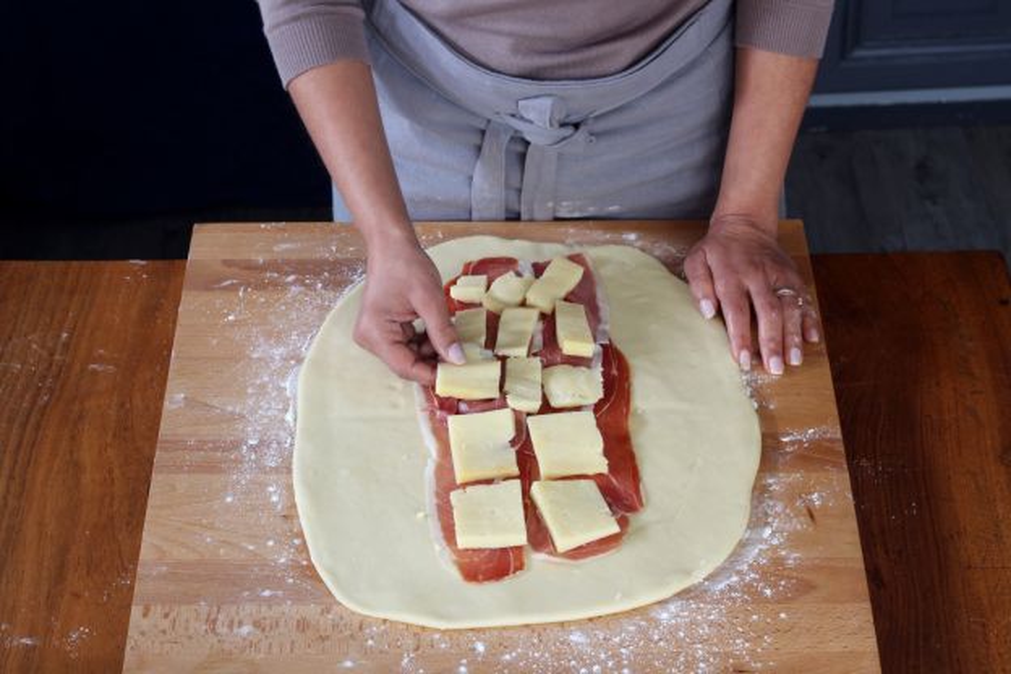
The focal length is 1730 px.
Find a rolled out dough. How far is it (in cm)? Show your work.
Position in the image: (394, 457)
Edge pixels: (297, 503), (757, 422)
Size in the image = sqrt((757 - 297)^2 + (503 - 422)^2) = 467 px
Actual size ≈ 36.2 cm
Depth = focal length * actual size / size in the image = 1730 * 36.2 / 467 = 134.1 cm
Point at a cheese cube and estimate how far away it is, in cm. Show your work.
Position in the image: (574, 512)
Edge pixels: (530, 486), (610, 535)
Size in the image = sqrt((610 - 530)^2 + (535 - 486)^2) = 94 px
Actual size ≈ 6.9 cm
Depth = focal length * actual size / size in the image = 1730 * 6.9 / 94 = 127.0 cm
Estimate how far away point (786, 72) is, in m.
1.513
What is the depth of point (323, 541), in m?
1.296
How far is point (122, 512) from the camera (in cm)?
141.8
